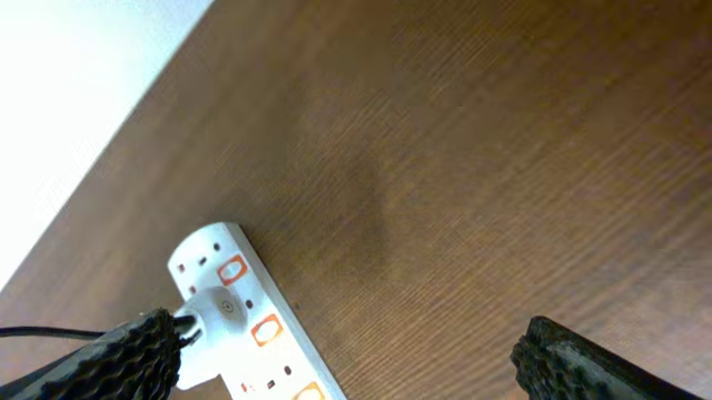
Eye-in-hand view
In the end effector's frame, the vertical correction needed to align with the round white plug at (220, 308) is 9.9 cm down.
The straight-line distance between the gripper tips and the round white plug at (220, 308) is 18.0 cm.
